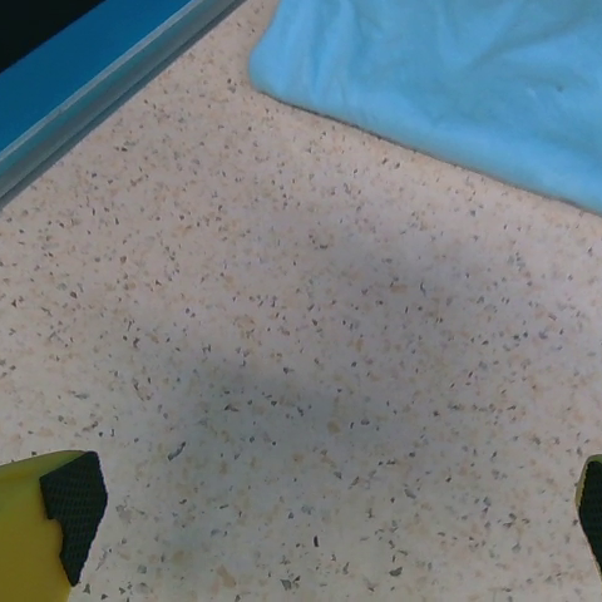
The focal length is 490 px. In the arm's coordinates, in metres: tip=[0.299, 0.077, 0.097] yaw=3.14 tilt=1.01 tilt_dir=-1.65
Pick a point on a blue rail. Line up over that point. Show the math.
Blue rail: at (54, 113)
Where the gripper would land: (306, 526)
Gap right in the image ~ -0.138 m
Gap up in the image ~ 0.194 m
Image right, in the arm's axes = (cos(yaw), sin(yaw)) = (cos(3.14), sin(3.14)) = (-1.000, 0.002)
Image up, in the arm's axes = (-sin(yaw), cos(yaw)) = (-0.002, -1.000)
Move = gap right * image right + gap up * image up = -0.138 * (-1.000, 0.002) + 0.194 * (-0.002, -1.000) = (0.138, -0.194) m
Goal = tip + move = (0.299, 0.077) + (0.138, -0.194) = (0.437, -0.117) m
Length of the move = sqrt(0.138**2 + (-0.194)**2) = 0.238 m
Lined up already (within 0.02 m)? 0.238 >= 0.02, so no
